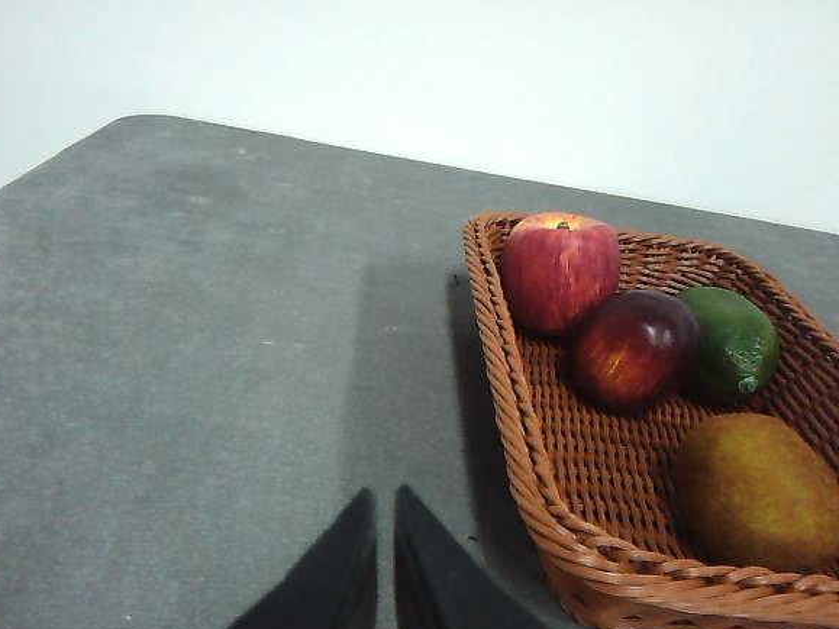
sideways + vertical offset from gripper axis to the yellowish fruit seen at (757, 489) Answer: Right: 0.136 m and down: 0.063 m
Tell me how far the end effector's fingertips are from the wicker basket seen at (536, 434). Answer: Approximately 0.125 m
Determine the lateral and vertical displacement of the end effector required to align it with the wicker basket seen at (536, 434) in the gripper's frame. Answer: Right: 0.053 m and down: 0.041 m
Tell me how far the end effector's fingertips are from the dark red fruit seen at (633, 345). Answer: Approximately 0.233 m
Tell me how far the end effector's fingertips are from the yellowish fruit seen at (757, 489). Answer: Approximately 0.184 m
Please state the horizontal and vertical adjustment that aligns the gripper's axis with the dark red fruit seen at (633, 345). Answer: Right: 0.119 m and down: 0.040 m
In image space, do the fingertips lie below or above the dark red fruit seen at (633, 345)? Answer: Below
